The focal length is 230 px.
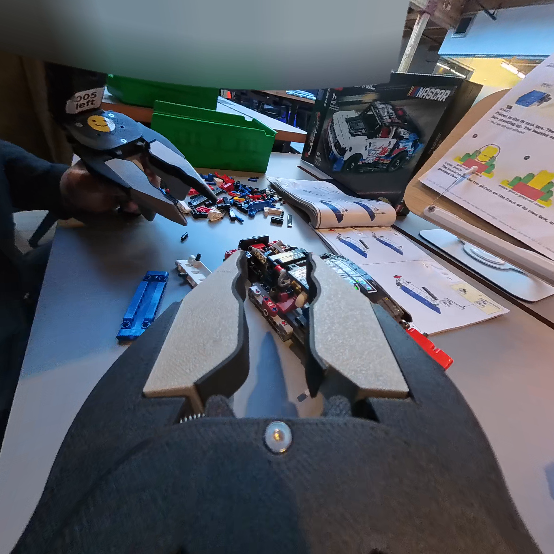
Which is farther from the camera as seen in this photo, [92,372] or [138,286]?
[138,286]

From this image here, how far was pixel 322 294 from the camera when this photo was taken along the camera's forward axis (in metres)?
0.099

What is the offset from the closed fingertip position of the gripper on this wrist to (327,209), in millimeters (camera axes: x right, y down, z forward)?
(92, -108, 271)

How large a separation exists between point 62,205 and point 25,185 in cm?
3.7

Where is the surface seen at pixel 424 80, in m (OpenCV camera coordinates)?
(0.294, -0.392, 0.463)

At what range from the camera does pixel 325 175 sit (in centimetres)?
75.1

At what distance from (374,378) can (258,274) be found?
217 mm

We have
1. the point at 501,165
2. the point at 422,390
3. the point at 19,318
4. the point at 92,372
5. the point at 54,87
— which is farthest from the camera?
the point at 501,165

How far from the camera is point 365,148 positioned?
24.17 inches

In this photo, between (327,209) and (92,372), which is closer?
(92,372)

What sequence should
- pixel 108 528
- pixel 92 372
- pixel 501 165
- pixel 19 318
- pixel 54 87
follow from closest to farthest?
pixel 108 528
pixel 92 372
pixel 19 318
pixel 54 87
pixel 501 165

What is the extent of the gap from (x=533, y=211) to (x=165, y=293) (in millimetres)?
519

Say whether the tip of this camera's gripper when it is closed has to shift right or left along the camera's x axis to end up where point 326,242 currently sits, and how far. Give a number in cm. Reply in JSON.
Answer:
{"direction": "right", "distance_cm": 8.5}

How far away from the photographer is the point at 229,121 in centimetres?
69.6

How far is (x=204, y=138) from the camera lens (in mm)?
534

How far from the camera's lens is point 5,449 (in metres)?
0.137

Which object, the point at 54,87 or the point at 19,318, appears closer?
the point at 19,318

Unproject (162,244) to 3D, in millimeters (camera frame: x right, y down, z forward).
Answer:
(-157, -45, 317)

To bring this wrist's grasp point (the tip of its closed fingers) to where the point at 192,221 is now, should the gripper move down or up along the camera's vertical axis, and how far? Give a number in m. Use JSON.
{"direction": "up", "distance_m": 0.076}

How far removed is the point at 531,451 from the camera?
19.3 cm

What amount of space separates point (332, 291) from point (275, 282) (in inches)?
6.19

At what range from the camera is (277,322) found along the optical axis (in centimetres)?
23.4

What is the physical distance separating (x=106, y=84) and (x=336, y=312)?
0.888 m

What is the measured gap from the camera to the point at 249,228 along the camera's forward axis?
396 mm

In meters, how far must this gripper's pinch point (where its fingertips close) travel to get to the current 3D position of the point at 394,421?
0.112

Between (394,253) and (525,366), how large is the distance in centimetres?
21.7

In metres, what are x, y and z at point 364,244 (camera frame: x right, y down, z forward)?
(0.154, -0.057, 0.411)
